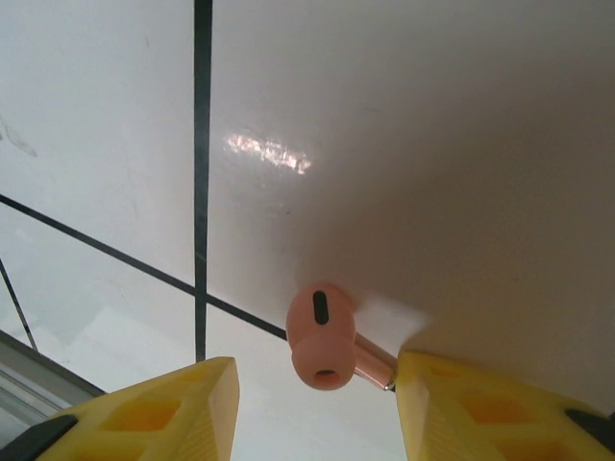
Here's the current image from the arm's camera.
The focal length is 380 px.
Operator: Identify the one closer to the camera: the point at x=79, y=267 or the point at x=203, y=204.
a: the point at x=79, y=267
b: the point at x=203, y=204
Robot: b
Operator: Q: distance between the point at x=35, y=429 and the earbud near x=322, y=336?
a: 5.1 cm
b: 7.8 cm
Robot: a
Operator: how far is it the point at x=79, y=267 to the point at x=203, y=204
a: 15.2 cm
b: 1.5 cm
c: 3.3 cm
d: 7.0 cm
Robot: d
